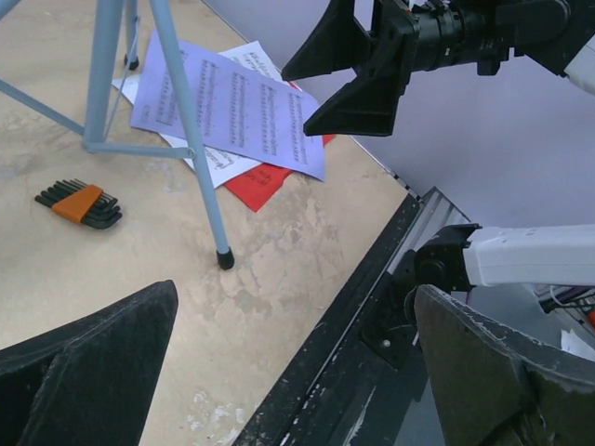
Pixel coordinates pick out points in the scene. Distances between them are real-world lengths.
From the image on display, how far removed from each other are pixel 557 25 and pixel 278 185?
1.253 feet

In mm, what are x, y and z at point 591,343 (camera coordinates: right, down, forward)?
(565, 231, 737)

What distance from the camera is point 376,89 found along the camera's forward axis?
1.117ft

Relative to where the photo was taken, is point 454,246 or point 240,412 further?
point 454,246

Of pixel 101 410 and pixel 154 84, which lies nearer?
pixel 101 410

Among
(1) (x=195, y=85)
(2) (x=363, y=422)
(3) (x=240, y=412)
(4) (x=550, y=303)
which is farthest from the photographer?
(4) (x=550, y=303)

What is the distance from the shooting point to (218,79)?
2.157ft

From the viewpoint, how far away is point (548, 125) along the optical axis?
0.614m

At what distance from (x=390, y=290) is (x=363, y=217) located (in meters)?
0.132

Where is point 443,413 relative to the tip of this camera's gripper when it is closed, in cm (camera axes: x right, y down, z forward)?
(4.3, 3.0, -3.5)

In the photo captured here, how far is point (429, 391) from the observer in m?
0.512

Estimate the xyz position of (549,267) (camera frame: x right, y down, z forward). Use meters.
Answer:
(0.257, 0.045, 0.395)

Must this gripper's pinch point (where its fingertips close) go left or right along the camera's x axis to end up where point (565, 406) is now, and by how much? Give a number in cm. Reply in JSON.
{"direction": "right", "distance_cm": 4.2}

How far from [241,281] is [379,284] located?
215 millimetres

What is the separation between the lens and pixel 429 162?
75.5 cm

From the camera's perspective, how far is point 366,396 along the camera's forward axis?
469 millimetres

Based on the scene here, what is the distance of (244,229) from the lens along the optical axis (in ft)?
1.724

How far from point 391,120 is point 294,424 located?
32.2 cm

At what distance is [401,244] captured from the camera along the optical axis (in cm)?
65.5

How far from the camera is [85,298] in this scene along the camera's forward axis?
1.294 feet

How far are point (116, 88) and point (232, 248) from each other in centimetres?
27.4

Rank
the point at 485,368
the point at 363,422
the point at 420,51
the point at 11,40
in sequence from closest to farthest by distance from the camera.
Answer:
the point at 485,368
the point at 420,51
the point at 363,422
the point at 11,40

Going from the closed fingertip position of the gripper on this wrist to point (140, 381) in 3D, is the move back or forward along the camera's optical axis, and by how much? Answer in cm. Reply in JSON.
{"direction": "back", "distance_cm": 3.0}

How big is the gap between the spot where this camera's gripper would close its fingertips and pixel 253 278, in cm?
35.0

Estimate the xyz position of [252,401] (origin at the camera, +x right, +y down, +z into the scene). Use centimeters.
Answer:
(-4.6, 18.4, 41.4)

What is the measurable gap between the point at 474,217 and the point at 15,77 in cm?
75.6
